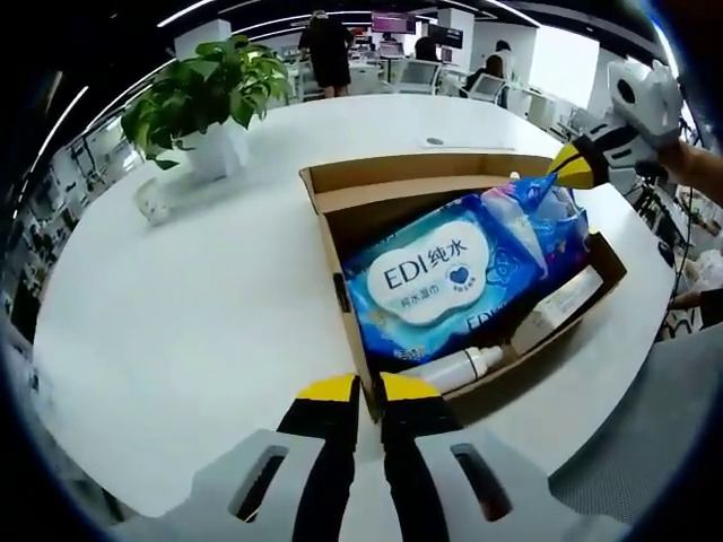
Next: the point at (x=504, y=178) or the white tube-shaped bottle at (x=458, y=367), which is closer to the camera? The white tube-shaped bottle at (x=458, y=367), it seems.
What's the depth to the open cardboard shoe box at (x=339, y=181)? Close to 31.9 centimetres.
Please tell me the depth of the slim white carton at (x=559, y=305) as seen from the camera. Around 15.6 centimetres.
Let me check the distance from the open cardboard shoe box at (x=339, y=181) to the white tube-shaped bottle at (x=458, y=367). My estimate is 27.5 centimetres.
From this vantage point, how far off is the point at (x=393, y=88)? Depth: 195.9 centimetres.
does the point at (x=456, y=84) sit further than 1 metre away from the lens yes
